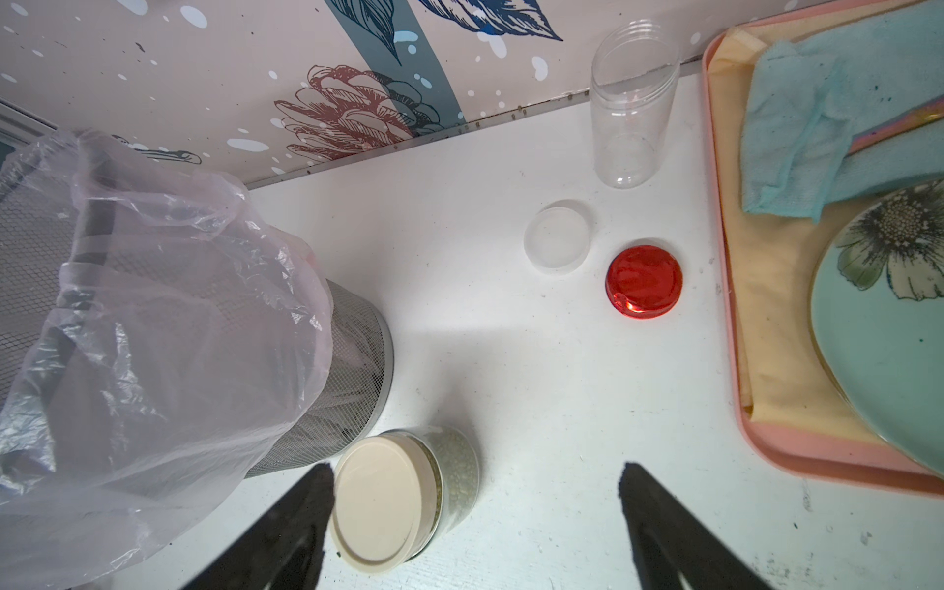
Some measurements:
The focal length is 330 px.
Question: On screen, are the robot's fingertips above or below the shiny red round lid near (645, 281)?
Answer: Below.

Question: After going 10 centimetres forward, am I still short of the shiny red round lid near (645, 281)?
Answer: Yes.

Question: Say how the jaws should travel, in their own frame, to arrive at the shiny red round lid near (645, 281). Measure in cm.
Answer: right 15.4, down 3.9, forward 21.2

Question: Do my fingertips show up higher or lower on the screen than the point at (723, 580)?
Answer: Higher.

